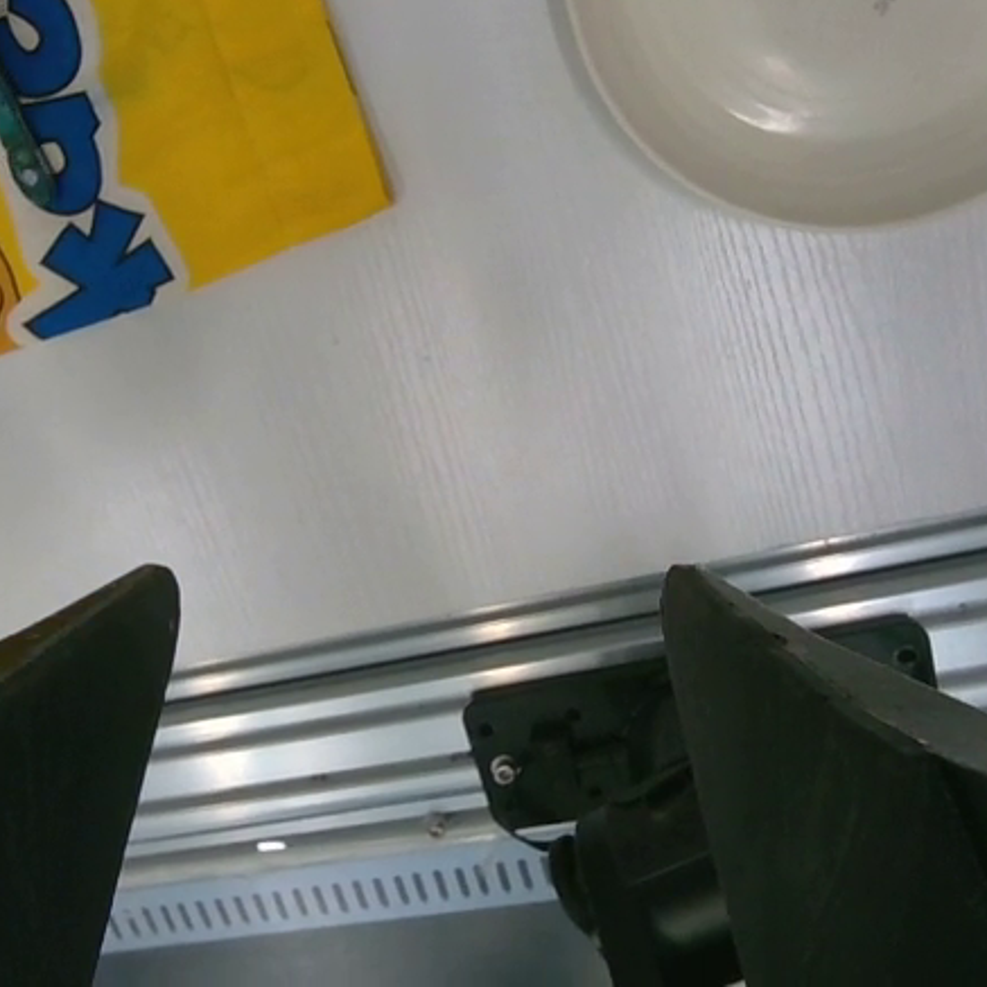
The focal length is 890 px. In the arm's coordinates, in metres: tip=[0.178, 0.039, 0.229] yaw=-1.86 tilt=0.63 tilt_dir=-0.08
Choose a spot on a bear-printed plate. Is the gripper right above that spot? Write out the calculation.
Bear-printed plate: at (780, 107)
Going straight down, the gripper lands at: (504, 366)
Error right in the image ≈ 0.098 m
Error up in the image ≈ 0.099 m
Image right, in the arm's axes = (cos(yaw), sin(yaw)) = (cos(-1.86), sin(-1.86)) = (-0.285, -0.958)
Image up, in the arm's axes = (-sin(yaw), cos(yaw)) = (0.958, -0.285)
Move = error right · image right + error up · image up = 0.098 · (-0.285, -0.958) + 0.099 · (0.958, -0.285) = (0.067, -0.122) m
Goal = tip + move = (0.178, 0.039) + (0.067, -0.122) = (0.245, -0.083) m
Distance to move = √(0.067² + (-0.122)²) = 0.139 m
Lined up (within 0.02 m)? 0.139 ≥ 0.02, so no
